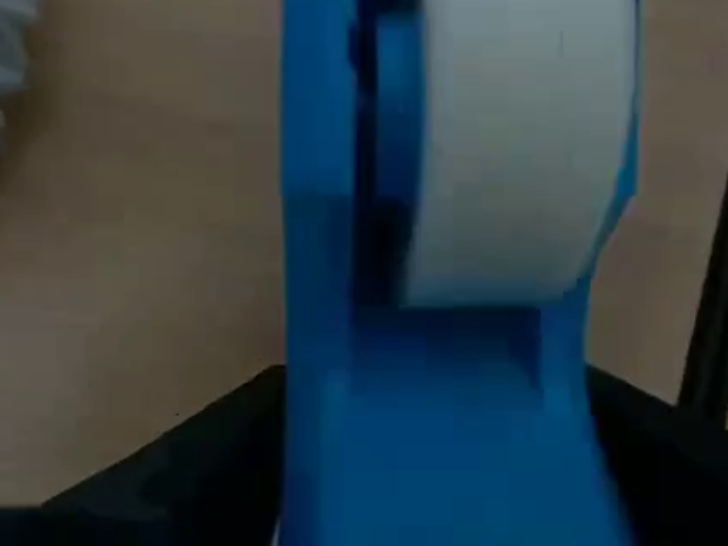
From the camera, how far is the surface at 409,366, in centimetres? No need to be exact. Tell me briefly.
Roughly 7 centimetres.
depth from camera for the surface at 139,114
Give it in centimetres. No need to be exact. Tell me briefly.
21 centimetres from the camera.
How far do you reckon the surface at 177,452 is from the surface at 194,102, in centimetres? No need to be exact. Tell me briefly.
Somewhere around 17 centimetres.
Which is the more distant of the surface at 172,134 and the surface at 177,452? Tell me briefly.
The surface at 172,134, I'd say.
